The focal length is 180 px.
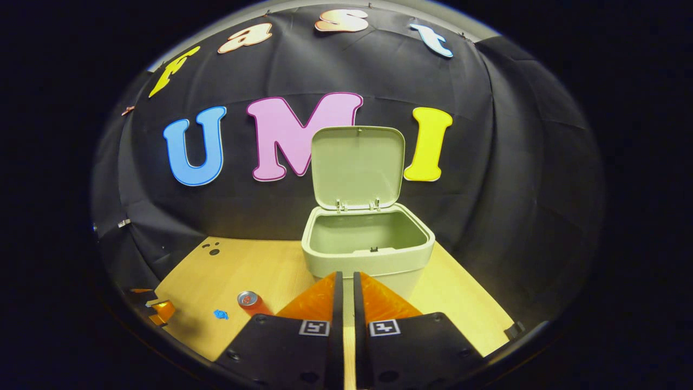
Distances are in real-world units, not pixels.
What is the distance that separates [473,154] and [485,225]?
15.05 inches

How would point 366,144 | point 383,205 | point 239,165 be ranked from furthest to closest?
point 239,165, point 383,205, point 366,144

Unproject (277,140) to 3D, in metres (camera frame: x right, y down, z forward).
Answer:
(-0.210, -0.210, 0.474)

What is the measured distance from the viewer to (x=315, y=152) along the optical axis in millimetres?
338

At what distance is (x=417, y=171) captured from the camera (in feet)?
1.899

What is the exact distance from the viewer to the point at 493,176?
0.574 meters

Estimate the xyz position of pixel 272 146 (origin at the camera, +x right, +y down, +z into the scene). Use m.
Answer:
(-0.228, -0.190, 0.482)

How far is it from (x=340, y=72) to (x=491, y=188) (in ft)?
2.640

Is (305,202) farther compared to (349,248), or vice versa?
(305,202)

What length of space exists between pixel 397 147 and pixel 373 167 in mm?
73

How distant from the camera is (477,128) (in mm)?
503

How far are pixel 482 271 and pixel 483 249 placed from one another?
13.7 cm

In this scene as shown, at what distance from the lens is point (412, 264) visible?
21.2 cm

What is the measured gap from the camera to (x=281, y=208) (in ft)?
1.988

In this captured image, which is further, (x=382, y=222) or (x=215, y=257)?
(x=215, y=257)

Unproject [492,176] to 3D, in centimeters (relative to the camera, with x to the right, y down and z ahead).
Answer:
(66.5, -12.3, 57.7)

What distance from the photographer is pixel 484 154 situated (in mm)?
558

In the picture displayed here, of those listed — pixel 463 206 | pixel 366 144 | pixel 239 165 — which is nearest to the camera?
pixel 366 144

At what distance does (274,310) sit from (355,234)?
13.10 inches

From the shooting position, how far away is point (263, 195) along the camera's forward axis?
0.567m

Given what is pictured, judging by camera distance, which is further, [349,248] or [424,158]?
[424,158]

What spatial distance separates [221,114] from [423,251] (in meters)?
0.677

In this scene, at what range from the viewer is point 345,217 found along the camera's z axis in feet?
1.251
